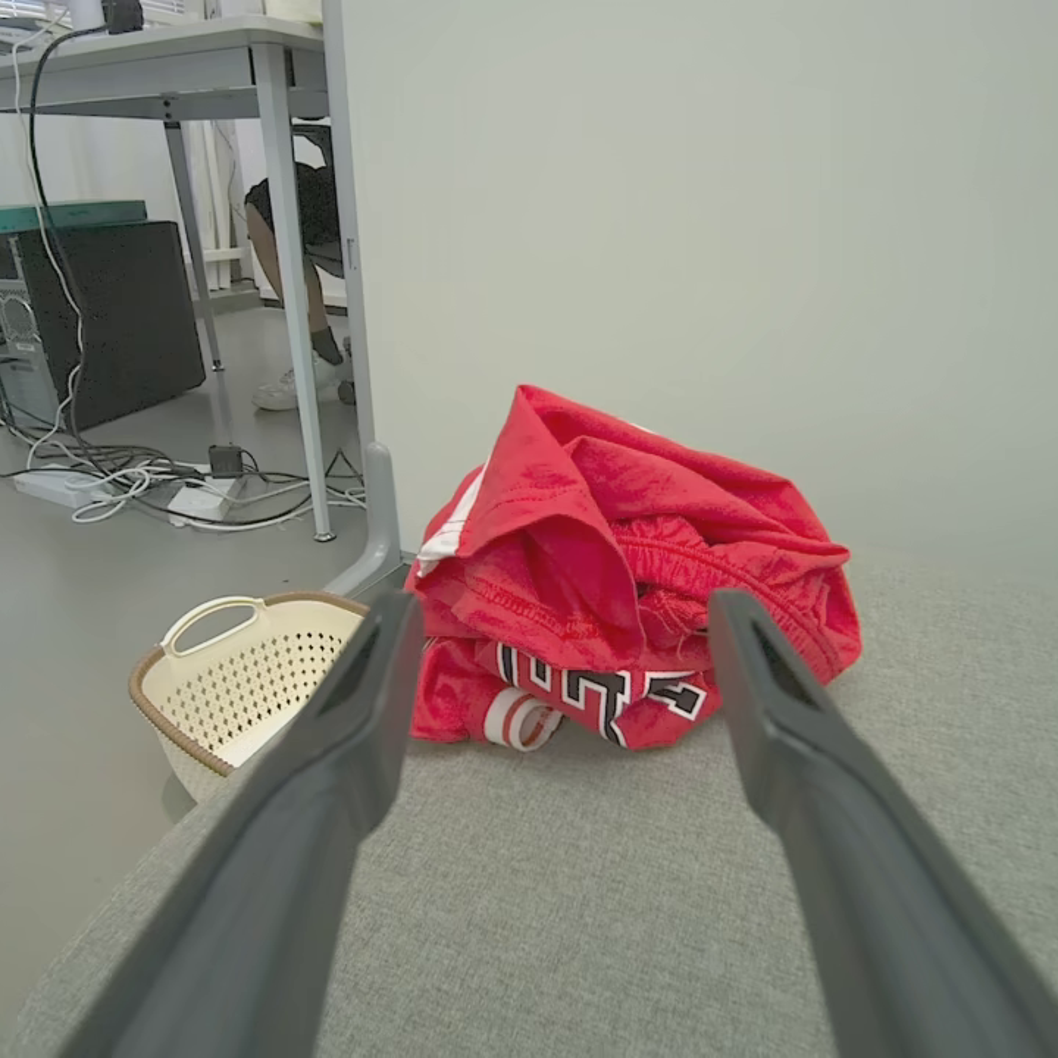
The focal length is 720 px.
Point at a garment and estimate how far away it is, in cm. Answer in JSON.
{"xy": [625, 588], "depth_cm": 24.0}
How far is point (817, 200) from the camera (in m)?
0.706
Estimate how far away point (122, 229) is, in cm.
183.9
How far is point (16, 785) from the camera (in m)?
0.821
